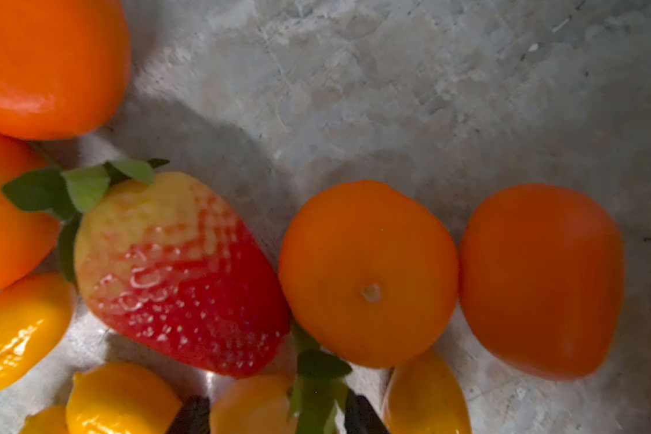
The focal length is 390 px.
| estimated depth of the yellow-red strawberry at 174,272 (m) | 0.087 |
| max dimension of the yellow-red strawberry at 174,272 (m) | 0.058 |
